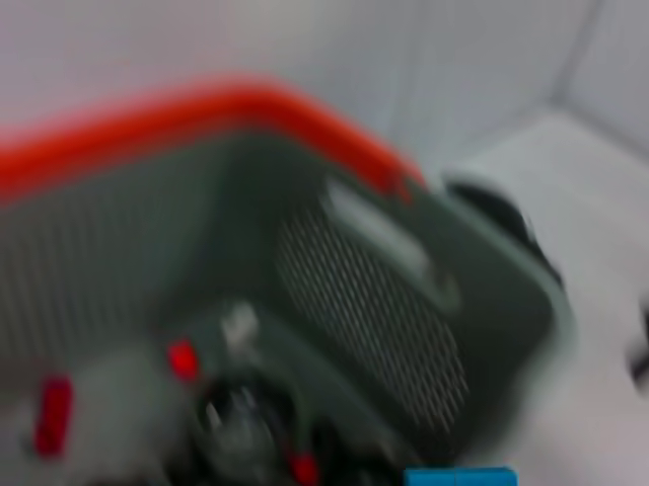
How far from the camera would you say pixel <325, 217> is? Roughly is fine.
42 centimetres
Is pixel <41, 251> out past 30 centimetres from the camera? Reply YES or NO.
YES
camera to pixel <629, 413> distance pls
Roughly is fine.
51 centimetres
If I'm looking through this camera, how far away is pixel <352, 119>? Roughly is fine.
52 centimetres
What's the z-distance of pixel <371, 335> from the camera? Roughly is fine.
44 centimetres
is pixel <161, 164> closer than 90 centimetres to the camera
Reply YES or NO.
YES
